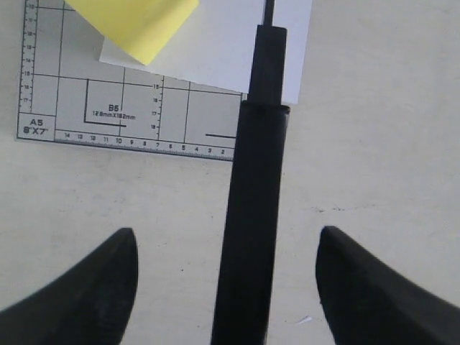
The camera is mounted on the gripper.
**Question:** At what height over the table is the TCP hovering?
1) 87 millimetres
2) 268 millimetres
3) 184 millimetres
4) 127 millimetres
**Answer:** 3

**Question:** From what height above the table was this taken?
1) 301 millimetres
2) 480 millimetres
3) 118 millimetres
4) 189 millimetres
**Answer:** 1

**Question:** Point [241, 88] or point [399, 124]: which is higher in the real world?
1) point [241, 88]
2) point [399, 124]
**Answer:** 1

